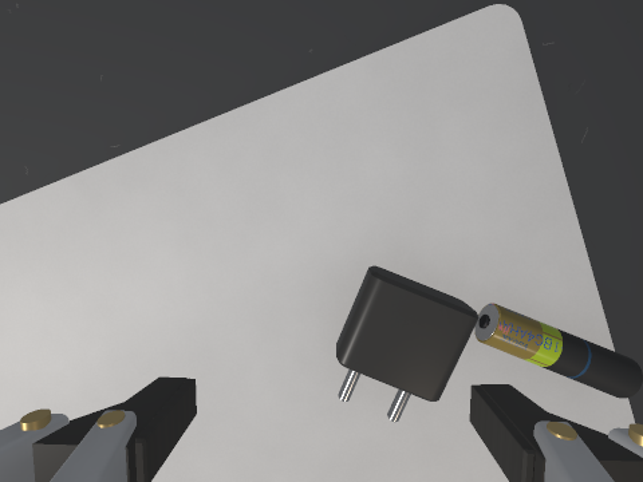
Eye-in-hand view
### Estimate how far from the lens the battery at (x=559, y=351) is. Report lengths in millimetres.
104mm

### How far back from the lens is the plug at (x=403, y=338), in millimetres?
103mm

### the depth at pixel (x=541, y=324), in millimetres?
108mm

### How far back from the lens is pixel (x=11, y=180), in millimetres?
126mm

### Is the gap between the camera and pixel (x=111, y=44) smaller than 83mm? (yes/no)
no

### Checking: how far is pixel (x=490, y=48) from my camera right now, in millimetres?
108mm

